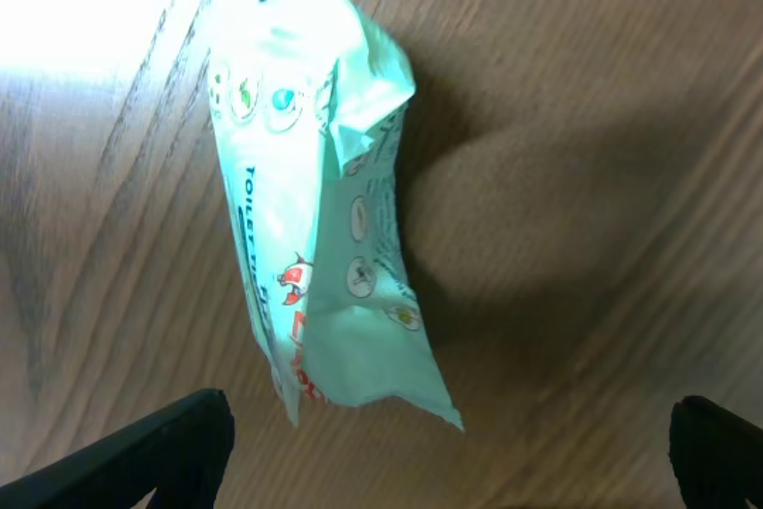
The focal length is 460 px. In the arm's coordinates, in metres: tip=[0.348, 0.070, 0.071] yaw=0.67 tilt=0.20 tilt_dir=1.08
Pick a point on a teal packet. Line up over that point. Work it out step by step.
Teal packet: pixel (311, 78)
Spot straight below the gripper: (418, 301)
Error right in the image ≈ -0.025 m
Error up in the image ≈ 0.064 m
Image right, in the arm's axes = (cos(yaw), sin(yaw)) = (cos(0.67), sin(0.67)) = (0.784, 0.621)
Image up, in the arm's axes = (-sin(yaw), cos(yaw)) = (-0.621, 0.784)
Move = error right * image right + error up * image up = -0.025 * (0.784, 0.621) + 0.064 * (-0.621, 0.784) = (-0.059, 0.035) m
Goal = tip + move = (0.348, 0.070) + (-0.059, 0.035) = (0.289, 0.105) m
Distance to move = sqrt((-0.059)^2 + 0.035^2) = 0.069 m
Lined up already (within 0.02 m)? 0.069 >= 0.02, so no
